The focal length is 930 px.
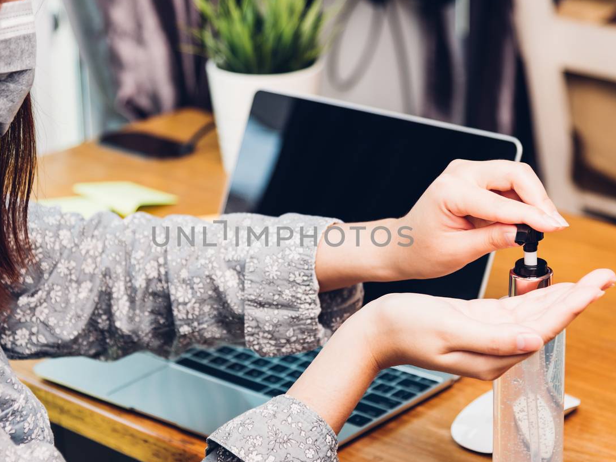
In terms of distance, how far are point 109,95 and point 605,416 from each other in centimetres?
110

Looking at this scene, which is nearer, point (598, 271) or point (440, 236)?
point (598, 271)

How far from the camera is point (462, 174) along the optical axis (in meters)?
0.74

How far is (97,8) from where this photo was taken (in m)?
1.54

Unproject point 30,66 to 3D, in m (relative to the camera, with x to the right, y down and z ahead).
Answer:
(-0.20, -0.12, 0.68)

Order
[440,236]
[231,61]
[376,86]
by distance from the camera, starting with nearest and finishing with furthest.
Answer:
[440,236] < [231,61] < [376,86]

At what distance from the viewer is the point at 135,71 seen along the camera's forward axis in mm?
1596

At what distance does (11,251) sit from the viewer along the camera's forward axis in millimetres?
797

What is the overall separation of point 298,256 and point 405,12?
2.72 feet

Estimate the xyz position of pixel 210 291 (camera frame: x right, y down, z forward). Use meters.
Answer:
(-0.09, 0.05, 0.84)

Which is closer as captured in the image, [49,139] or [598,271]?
[598,271]

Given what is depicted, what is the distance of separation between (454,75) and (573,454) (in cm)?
86

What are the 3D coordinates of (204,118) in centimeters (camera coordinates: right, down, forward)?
(-18, -20, 162)

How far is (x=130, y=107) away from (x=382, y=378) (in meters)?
0.89

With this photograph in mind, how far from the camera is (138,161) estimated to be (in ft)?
4.69

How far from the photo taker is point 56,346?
0.84 m

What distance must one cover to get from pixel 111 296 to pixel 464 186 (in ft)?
1.12

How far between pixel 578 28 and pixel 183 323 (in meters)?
0.77

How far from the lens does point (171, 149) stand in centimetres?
146

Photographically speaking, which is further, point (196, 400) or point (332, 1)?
point (332, 1)

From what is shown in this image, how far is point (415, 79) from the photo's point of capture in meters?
1.57

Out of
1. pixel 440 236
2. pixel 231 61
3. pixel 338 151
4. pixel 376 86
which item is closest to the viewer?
pixel 440 236

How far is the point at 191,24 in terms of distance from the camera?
1682 mm
